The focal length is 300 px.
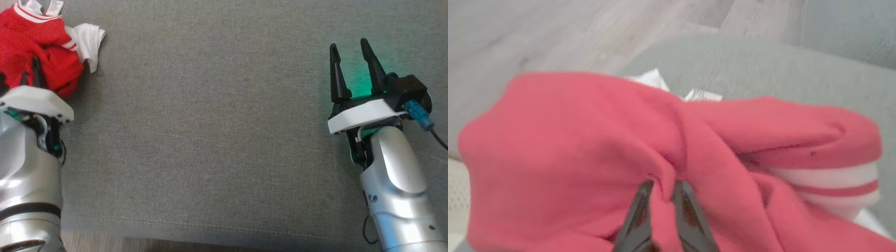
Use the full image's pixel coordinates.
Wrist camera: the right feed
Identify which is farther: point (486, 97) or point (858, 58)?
point (486, 97)

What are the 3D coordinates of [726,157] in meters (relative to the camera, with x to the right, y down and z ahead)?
(0.018, 0.011, 0.100)

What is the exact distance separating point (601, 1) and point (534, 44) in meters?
0.38

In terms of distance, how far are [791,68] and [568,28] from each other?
95.3cm

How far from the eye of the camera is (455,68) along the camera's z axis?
850 mm

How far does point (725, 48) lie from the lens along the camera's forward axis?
28.0cm

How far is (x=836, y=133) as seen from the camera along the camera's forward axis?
0.344 feet

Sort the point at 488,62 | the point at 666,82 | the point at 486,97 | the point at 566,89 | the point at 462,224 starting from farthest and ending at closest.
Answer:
the point at 488,62
the point at 486,97
the point at 462,224
the point at 666,82
the point at 566,89

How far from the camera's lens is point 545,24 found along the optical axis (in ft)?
3.48

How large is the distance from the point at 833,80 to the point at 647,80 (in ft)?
0.49

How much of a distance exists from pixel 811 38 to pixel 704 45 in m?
0.46

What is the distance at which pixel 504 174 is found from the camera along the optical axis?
12.1cm

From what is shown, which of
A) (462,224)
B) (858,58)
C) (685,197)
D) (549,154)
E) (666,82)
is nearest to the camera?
(685,197)

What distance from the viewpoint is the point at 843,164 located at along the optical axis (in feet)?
0.34

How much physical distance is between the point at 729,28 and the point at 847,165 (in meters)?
1.08

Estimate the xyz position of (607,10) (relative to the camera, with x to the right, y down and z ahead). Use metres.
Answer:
(-0.245, -0.436, 1.171)

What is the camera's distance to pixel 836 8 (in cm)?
57.2

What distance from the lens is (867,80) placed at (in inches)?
9.68

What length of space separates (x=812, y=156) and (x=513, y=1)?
1362 mm

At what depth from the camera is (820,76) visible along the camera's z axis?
0.25 meters

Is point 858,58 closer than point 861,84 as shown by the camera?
No

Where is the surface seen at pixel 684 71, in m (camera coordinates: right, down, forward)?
(0.010, -0.044, 0.247)

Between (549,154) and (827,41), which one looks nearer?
(549,154)
